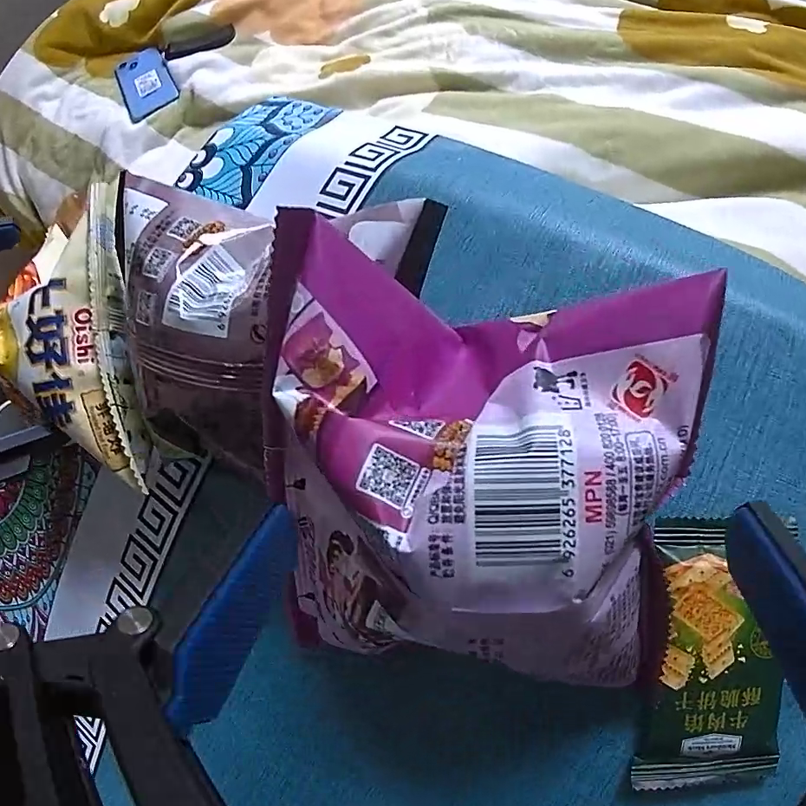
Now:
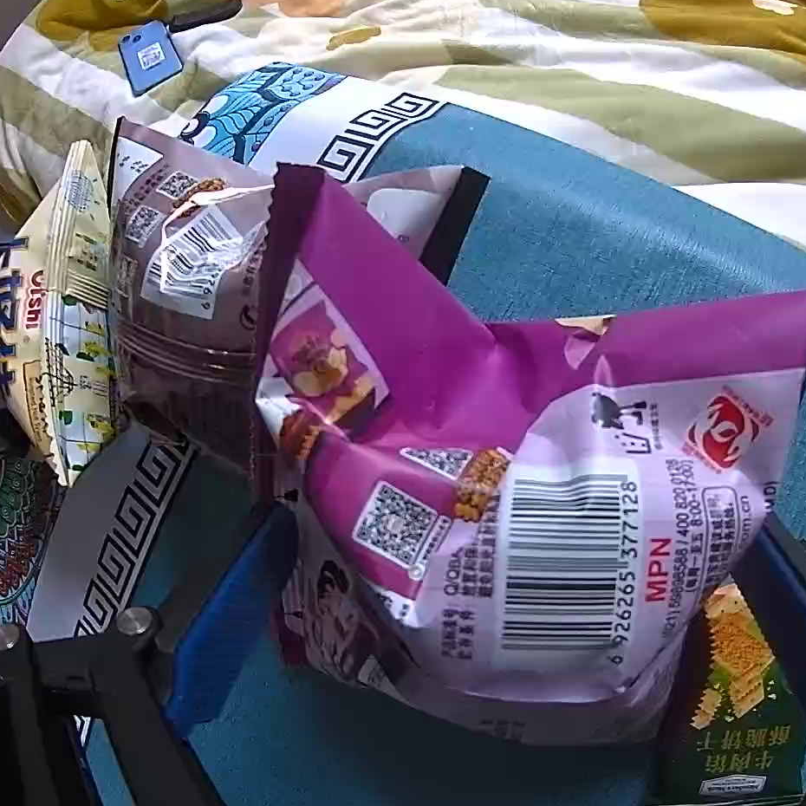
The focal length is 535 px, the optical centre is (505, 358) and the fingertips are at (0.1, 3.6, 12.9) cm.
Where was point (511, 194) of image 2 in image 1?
[495, 219]
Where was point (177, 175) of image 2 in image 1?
[183, 220]
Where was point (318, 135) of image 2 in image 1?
[320, 167]
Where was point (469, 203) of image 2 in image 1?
[432, 230]
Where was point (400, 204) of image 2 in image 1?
[376, 233]
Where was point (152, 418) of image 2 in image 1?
[173, 429]
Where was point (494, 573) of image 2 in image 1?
[465, 504]
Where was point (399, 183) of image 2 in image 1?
[373, 216]
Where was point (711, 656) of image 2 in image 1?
[681, 618]
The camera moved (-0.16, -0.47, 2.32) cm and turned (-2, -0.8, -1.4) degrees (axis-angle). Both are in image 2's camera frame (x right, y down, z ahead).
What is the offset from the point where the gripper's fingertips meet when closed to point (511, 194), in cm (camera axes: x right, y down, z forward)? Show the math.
Match in image 1: (495, 219)
Lens distortion: small
Without the rotation = (495, 219) rotated by (2, 0.8, 1.4) degrees = (506, 199)
Parallax in x = 506 - 511 = -5 px, too small to triangulate
Depth by eye ≈ 18.6 cm
Right of the camera ≈ 0.2 cm
Down from the camera ≈ -5.9 cm
From the fingertips = (right, down, depth) - fingertips = (0.2, -5.9, 18.6) - (0.1, 3.6, 12.9) = (0.1, -9.5, 5.7) cm
Between the fingers? no
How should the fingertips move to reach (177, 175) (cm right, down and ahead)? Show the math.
Match in image 1: (183, 220)
Lens distortion: too large to triangulate
Depth by eye ≈ 12.0 cm
Right of the camera ≈ -9.0 cm
Down from the camera ≈ -5.0 cm
From the fingertips = (right, down, depth) - fingertips = (-9.0, -5.0, 12.0) - (0.1, 3.6, 12.9) = (-9.1, -8.6, -0.9) cm
Between the fingers? no
